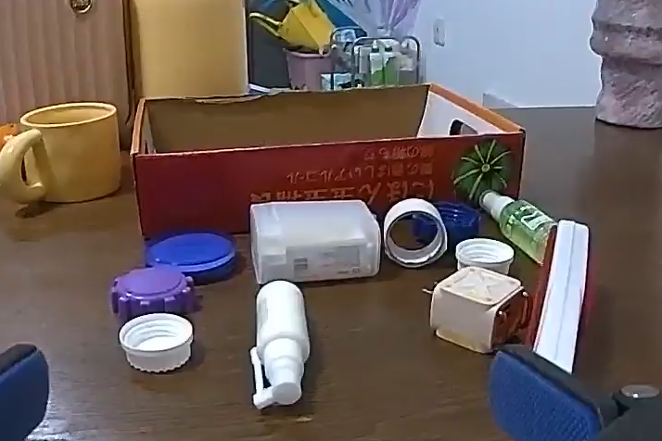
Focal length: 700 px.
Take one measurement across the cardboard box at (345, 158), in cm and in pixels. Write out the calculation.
Physical size ≈ 32.3 cm
Edge pixels: (133, 169), (522, 149)
Size in pixels = √((522 - 133)² + (169 - 149)²) = 390 px
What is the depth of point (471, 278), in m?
0.396
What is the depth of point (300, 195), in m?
0.548
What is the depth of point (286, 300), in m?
0.390
